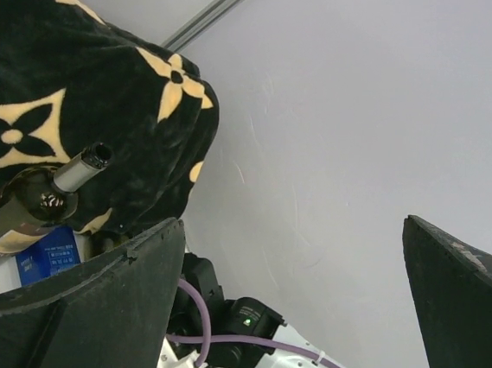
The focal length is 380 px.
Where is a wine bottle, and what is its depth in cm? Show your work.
Position in the image: (33, 204)
Edges: (11, 181), (48, 232)
Apparent size = sqrt((48 - 11)**2 + (232 - 181)**2) = 63 px
Physical size ~ 7.1 cm
Distance from the camera = focal length * physical size / apparent size = 380 * 7.1 / 63 = 42.8 cm
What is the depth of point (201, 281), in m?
0.438
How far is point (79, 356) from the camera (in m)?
0.076
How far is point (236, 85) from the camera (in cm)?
87.2
